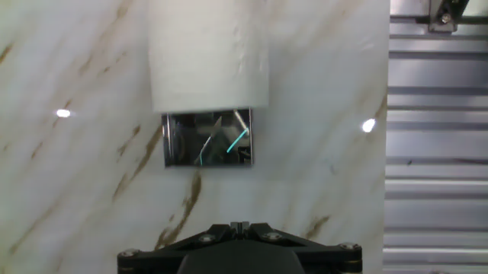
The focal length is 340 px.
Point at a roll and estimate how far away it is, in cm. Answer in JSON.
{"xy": [209, 65], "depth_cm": 28.6}
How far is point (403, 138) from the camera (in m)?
0.399
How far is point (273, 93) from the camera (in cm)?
39.6
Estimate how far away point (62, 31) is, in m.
0.396
